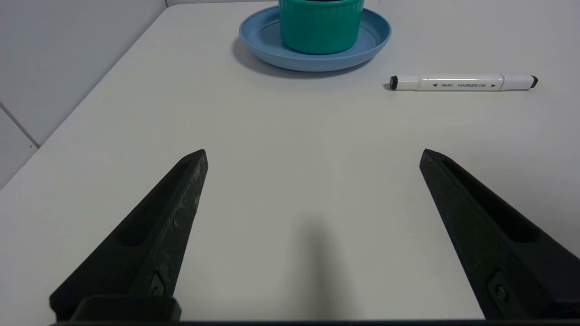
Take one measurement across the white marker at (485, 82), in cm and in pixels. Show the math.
Real span ≈ 15.3 cm
Endpoints: (389, 82), (537, 82)
Apparent span = 537 - 389 = 148 px
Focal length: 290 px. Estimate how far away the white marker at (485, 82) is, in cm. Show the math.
Distance = focal length * real span / apparent span = 290 * 15.3 / 148 = 30.0 cm
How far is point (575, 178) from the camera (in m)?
0.23
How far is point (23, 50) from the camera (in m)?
0.26
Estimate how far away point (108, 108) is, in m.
0.32
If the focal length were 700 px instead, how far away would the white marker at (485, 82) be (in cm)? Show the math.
Distance = focal length * real span / apparent span = 700 * 15.3 / 148 = 72.4 cm
